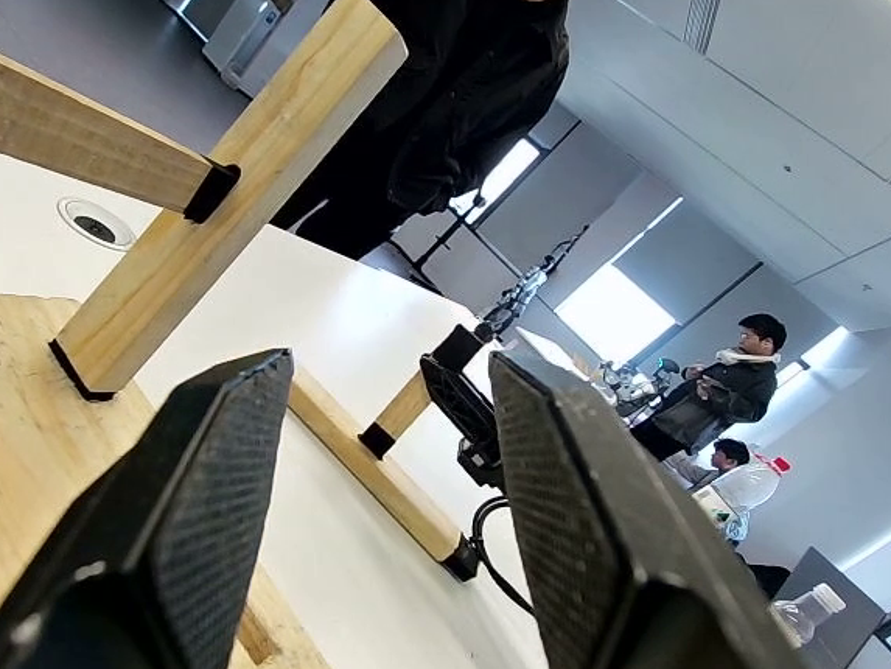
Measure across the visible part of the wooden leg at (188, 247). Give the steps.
Physical size ≈ 20.8 cm
Endpoints: (78, 380), (382, 16)
Size in pixels = √((382 - 78)² + (380 - 16)²) = 474 px
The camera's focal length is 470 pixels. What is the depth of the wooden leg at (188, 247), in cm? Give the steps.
Distance from the camera = focal length · physical size / size in pixels = 470 · 20.8 / 474 = 20.6 cm
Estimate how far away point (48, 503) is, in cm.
17.2
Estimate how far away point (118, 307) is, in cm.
21.3
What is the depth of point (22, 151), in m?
0.138
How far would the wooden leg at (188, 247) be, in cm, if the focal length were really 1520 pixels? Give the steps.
Distance from the camera = focal length · physical size / size in pixels = 1520 · 20.8 / 474 = 66.7 cm
